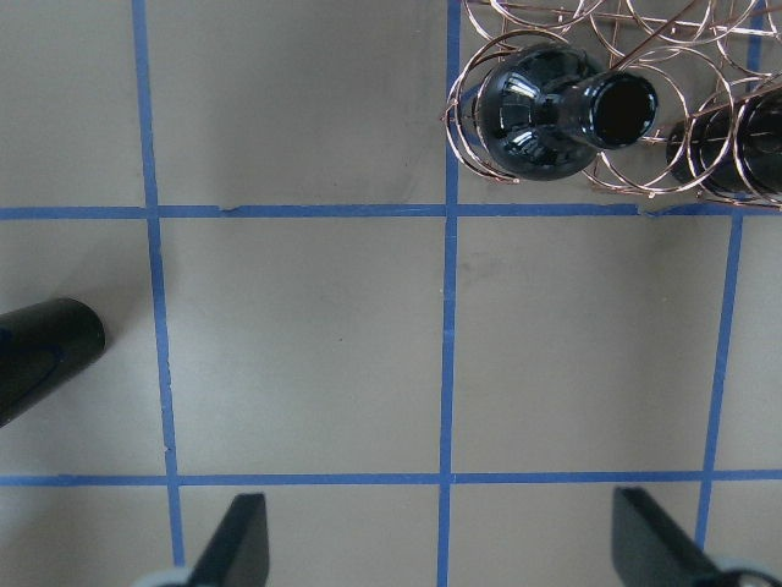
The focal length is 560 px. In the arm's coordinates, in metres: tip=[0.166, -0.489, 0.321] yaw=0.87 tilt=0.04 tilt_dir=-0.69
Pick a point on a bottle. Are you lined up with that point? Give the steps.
Bottle: at (550, 109)
Where the gripper would land: (408, 311)
Gap right in the picture ≈ 0.061 m
Gap up in the picture ≈ 0.128 m
Picture right, in the arm's axes = (cos(yaw), sin(yaw)) = (cos(0.87), sin(0.87)) = (0.645, 0.764)
Picture up, in the arm's axes = (-sin(yaw), cos(yaw)) = (-0.764, 0.645)
Move = gap right × picture right + gap up × picture up = 0.061 × (0.645, 0.764) + 0.128 × (-0.764, 0.645) = (-0.058, 0.129) m
New position = tip + move = (0.166, -0.489) + (-0.058, 0.129) = (0.108, -0.360) m
Distance to move = √((-0.058)² + 0.129²) = 0.141 m
Lined up (within 0.02 m)? 0.141 ≥ 0.02, so no
